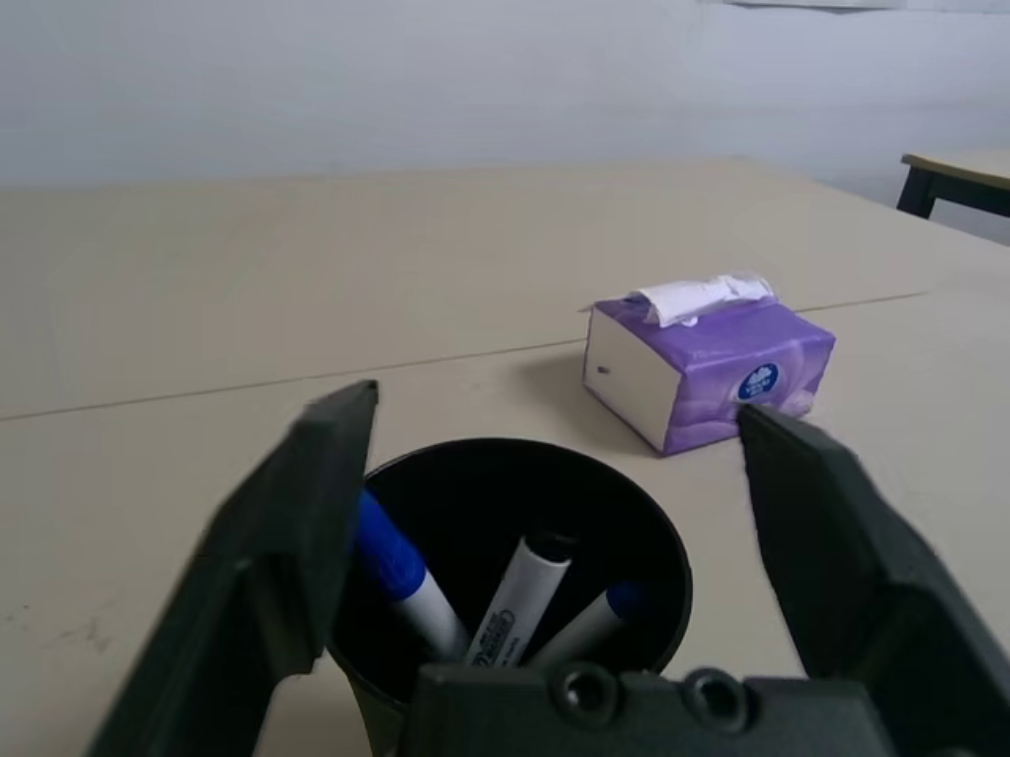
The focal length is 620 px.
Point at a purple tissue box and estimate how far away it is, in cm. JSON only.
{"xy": [679, 379], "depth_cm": 33.6}
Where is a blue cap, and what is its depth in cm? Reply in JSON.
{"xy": [395, 560], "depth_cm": 15.2}
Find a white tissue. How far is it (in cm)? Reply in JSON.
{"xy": [679, 300], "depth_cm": 36.6}
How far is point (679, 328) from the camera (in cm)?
36.4
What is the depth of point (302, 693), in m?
0.232
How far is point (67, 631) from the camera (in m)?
0.246
